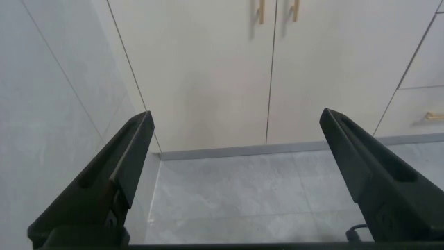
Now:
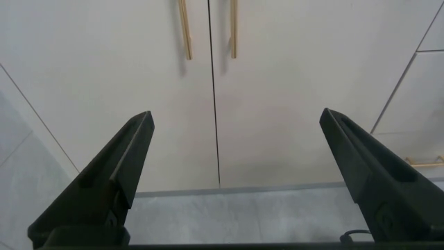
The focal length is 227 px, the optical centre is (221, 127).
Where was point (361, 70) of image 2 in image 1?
[390, 31]
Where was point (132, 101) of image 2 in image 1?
[211, 61]
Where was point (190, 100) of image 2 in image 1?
[256, 59]
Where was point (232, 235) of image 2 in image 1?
[277, 184]
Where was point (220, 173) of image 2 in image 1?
[269, 128]
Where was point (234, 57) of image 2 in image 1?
[294, 20]
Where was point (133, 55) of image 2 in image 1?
[220, 22]
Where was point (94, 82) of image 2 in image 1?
[186, 45]
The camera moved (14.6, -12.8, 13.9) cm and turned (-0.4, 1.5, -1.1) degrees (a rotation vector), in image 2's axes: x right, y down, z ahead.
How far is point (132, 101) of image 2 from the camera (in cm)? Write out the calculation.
Match in image 1: (211, 61)
Lens distortion: small
Without the rotation = (211, 61) rotated by (0.4, -1.5, 1.1) degrees = (206, 59)
Disparity in x = 206 − 132 = 74 px
Pixels from centre = 206 − 221 = -15 px
Depth = (focal length × move right − pixels from centre × move ahead) / disparity = (227 × 14.6 − (-15) × 13.9) / 74 = (3314.2 − (-208.5)) / 74 = 3522.7 / 74 = 47.6 cm
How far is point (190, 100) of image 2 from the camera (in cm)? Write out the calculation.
Match in image 1: (256, 59)
Lens distortion: small
Without the rotation = (256, 59) rotated by (0.4, -1.5, 1.1) degrees = (251, 58)
Disparity in x = 251 − 190 = 61 px
Pixels from centre = 251 − 221 = 30 px
Depth = (focal length × move right − pixels from centre × move ahead) / disparity = (227 × 14.6 − 30 × 13.9) / 61 = (3314.2 − 417) / 61 = 2897.2 / 61 = 47.5 cm
